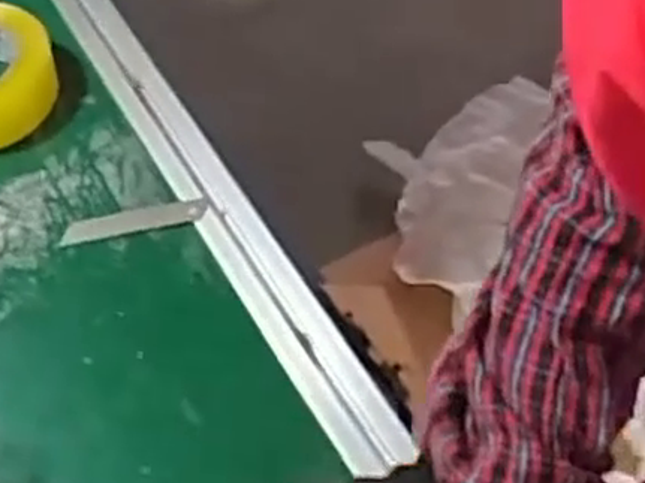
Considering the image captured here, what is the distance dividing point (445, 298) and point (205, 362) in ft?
2.737

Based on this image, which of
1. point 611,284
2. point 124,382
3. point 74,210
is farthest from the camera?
point 74,210

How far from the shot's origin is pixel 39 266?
28.04 inches

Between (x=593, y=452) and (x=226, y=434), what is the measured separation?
0.827ft

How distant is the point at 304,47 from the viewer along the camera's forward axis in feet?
7.398

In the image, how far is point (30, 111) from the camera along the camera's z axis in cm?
77.2

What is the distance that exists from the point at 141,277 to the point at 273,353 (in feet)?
0.348

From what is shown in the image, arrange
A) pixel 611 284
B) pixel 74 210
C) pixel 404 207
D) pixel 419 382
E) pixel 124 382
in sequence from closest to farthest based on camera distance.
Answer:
pixel 611 284
pixel 124 382
pixel 74 210
pixel 419 382
pixel 404 207

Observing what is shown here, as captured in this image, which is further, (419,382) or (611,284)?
(419,382)

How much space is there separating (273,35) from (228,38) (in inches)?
4.31

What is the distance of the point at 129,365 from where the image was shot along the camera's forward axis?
26.31 inches

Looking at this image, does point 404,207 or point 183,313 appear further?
point 404,207

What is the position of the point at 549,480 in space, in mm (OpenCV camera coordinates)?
(94, 99, 461)

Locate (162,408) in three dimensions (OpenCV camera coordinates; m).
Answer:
(-0.099, 0.103, 0.657)

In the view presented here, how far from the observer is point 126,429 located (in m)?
0.644

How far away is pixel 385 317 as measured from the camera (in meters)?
1.437

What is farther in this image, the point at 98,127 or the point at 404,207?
the point at 404,207

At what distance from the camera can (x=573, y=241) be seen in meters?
0.437

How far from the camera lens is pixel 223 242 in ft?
2.381

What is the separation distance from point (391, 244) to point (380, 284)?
158 mm

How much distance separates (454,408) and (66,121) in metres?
0.425

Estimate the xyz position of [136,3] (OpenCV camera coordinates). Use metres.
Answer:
(-0.358, -0.459, 1.997)

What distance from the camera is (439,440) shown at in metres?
0.476
